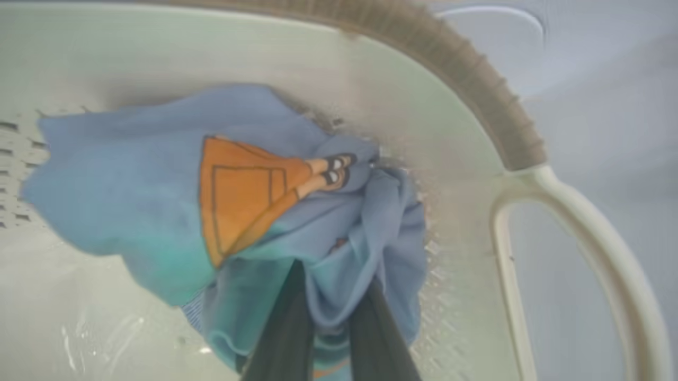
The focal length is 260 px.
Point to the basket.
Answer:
(476, 90)

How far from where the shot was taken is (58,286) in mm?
149

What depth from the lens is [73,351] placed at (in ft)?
0.490

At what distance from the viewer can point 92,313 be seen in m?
0.155

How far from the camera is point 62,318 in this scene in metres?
0.150

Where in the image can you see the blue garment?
[133,180]

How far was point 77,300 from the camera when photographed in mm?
152

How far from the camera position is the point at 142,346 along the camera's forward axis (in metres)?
0.161
